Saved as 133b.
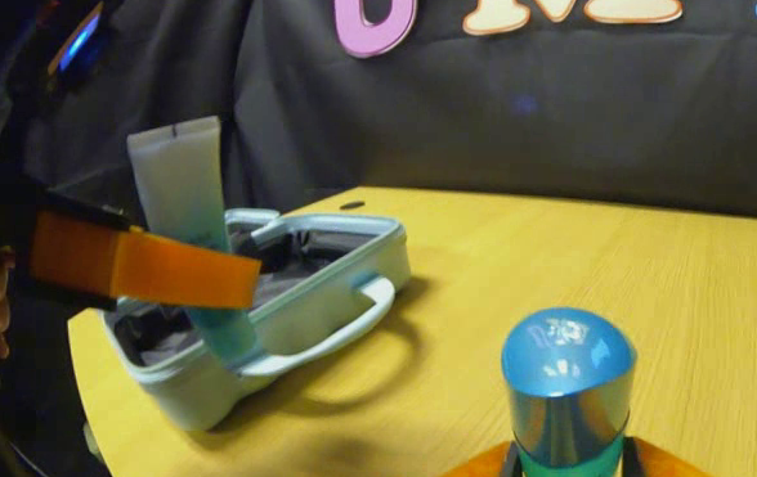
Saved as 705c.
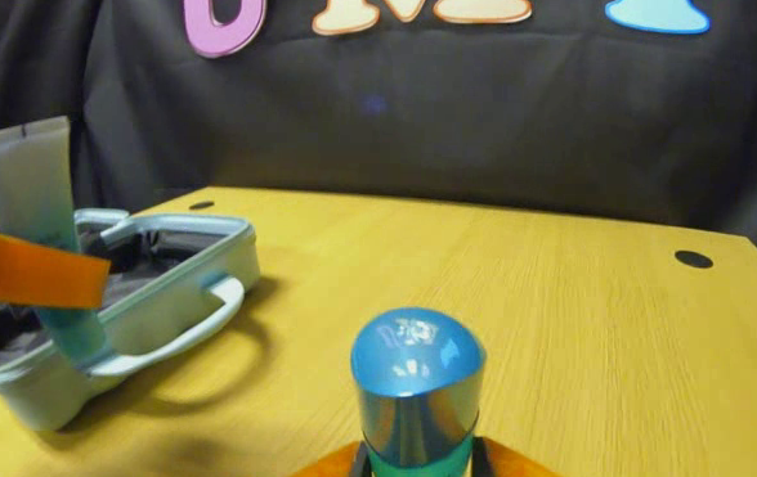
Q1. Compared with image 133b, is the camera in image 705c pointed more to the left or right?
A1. right

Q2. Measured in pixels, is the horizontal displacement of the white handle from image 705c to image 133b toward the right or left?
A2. right

